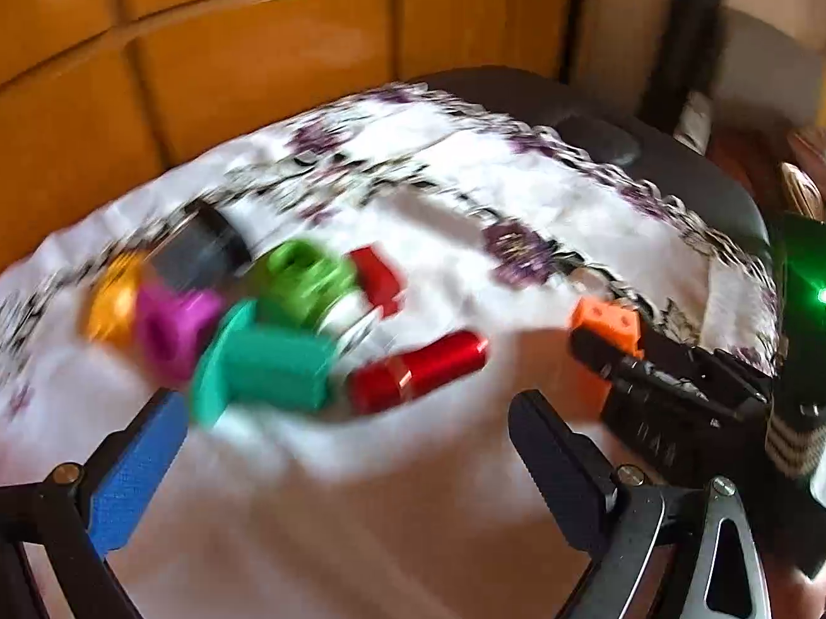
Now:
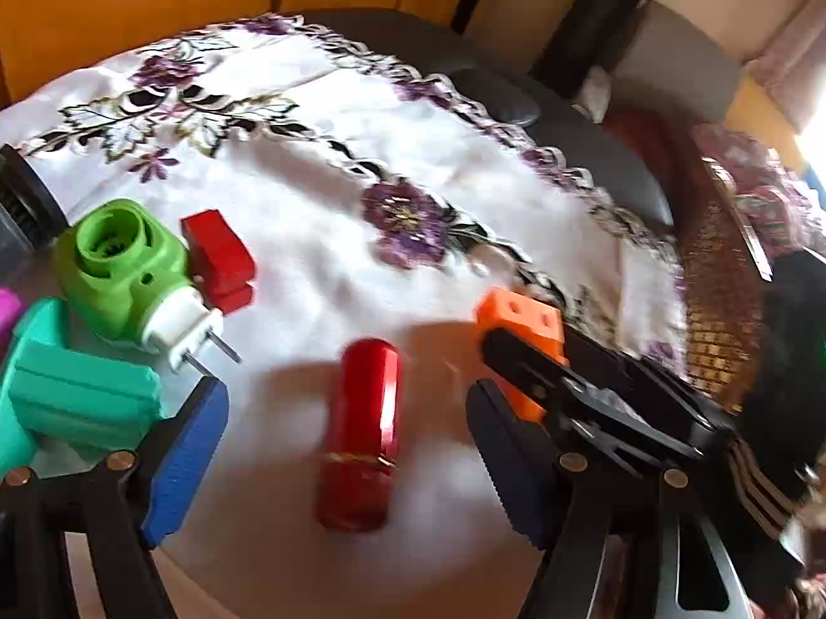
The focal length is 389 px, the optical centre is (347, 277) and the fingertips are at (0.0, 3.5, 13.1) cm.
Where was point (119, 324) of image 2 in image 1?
[300, 320]
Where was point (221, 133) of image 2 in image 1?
[368, 190]
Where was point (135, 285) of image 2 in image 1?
[313, 294]
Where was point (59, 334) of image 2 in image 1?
[253, 324]
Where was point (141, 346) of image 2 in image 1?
[316, 335]
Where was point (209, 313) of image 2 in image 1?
[368, 316]
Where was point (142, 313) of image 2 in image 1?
[319, 313]
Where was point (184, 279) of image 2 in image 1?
[350, 291]
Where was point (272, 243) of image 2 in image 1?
[414, 270]
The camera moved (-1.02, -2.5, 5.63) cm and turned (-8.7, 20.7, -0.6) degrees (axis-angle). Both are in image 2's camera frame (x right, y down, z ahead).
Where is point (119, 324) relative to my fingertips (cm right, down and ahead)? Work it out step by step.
Same point in image 1: (300, 320)
Lens distortion: too large to triangulate
Depth ≈ 11.8 cm
Right of the camera ≈ -8.0 cm
Down from the camera ≈ 1.6 cm
From the fingertips = (right, down, depth) - fingertips = (-8.0, 1.6, 11.8) - (0.0, 3.5, 13.1) = (-8.0, -1.9, -1.3) cm
Would closing now pinch that exact spot? no
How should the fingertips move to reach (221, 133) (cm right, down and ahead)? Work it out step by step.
Same point in image 1: (368, 190)
Lens distortion: too large to triangulate
Depth ≈ 22.4 cm
Right of the camera ≈ -7.9 cm
Down from the camera ≈ -9.1 cm
From the fingertips = (right, down, depth) - fingertips = (-7.9, -9.1, 22.4) - (0.0, 3.5, 13.1) = (-7.9, -12.6, 9.3) cm
Would closing now pinch that exact spot? no
